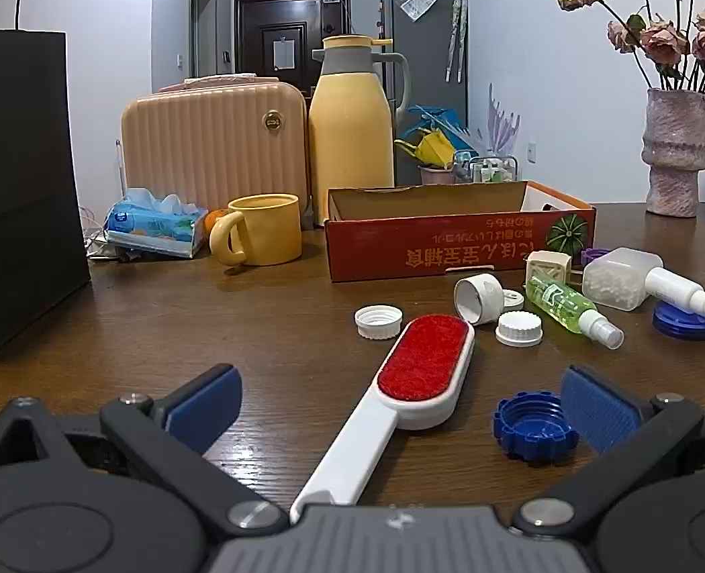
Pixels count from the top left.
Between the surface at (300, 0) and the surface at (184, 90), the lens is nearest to the surface at (184, 90).
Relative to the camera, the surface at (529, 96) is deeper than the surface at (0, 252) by 64 inches.
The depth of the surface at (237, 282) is 23 inches.
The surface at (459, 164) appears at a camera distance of 100 inches.
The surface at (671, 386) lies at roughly 12 inches from the camera.
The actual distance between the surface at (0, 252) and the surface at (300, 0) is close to 191 inches.
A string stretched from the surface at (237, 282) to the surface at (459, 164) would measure 86 inches.
